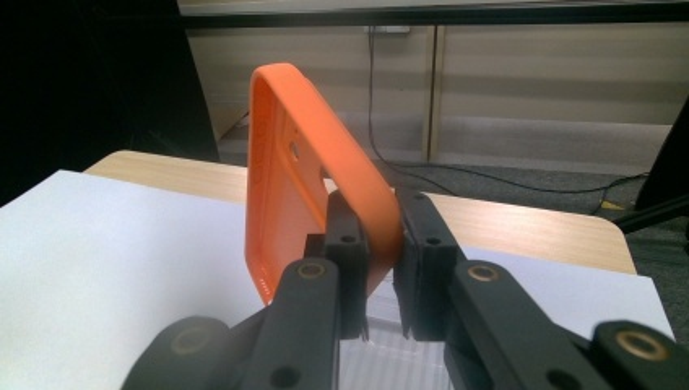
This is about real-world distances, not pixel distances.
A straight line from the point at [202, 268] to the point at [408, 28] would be 47.4 in long.
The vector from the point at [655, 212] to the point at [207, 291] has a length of 51.7 in.
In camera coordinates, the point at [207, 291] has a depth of 14.0 in.
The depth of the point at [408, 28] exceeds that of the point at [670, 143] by 11.6 in.
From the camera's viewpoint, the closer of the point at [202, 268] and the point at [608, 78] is the point at [202, 268].
